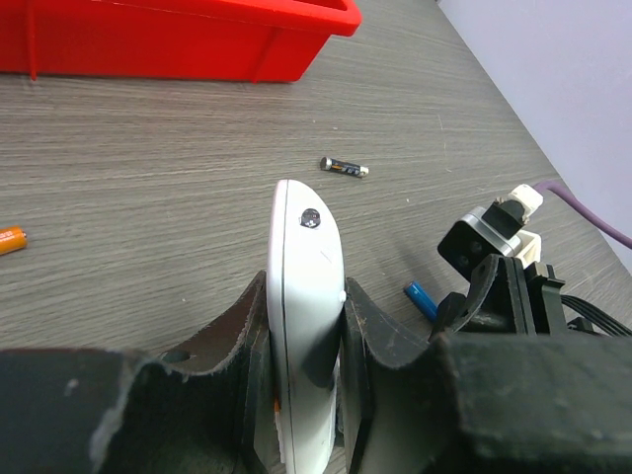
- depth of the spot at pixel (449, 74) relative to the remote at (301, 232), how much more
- In this image, the spot at pixel (449, 74) is behind the remote at (301, 232) by roughly 45.2 centimeters.
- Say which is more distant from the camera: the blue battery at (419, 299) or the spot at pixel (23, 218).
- Of the pair the blue battery at (419, 299) and the spot at pixel (23, 218), the one farther out is the blue battery at (419, 299).
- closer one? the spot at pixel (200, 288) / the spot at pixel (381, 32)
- Depth-wise, of the spot at pixel (200, 288) and the spot at pixel (381, 32), the nearer is the spot at pixel (200, 288).
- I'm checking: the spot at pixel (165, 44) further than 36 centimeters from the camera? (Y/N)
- N
